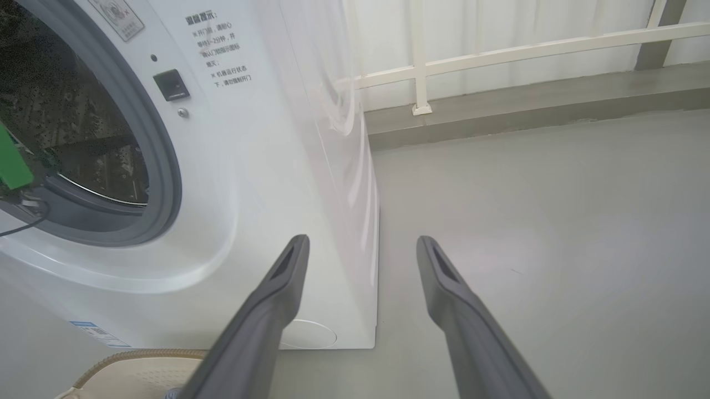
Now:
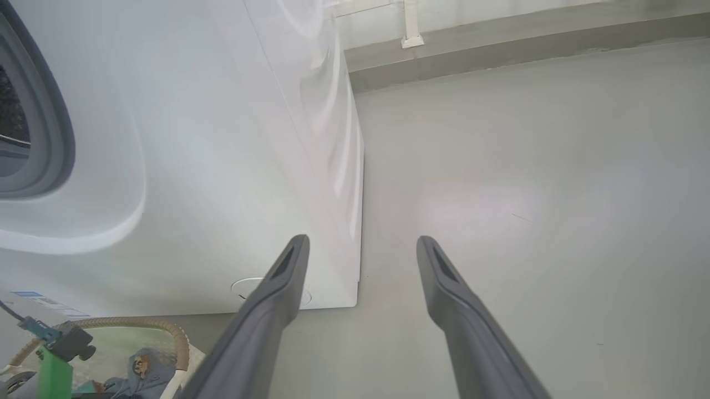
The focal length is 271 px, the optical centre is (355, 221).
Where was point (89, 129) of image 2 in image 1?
[192, 206]
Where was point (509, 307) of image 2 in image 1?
hidden
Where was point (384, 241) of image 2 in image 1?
[398, 289]
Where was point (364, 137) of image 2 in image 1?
[380, 193]
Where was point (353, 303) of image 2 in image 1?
[371, 346]
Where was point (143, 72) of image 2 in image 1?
[252, 181]
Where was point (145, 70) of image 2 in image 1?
[254, 180]
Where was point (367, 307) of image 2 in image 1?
[383, 350]
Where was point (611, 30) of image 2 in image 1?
[599, 104]
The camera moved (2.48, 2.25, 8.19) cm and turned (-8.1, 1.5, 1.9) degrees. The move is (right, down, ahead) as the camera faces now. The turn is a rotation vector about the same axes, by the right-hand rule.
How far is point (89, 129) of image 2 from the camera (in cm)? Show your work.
Same point in image 1: (192, 206)
Lens distortion: too large to triangulate
Estimated depth ≈ 21.3 cm
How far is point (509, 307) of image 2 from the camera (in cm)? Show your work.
Same point in image 1: hidden, so can't triangulate
Estimated depth ≈ 38.2 cm
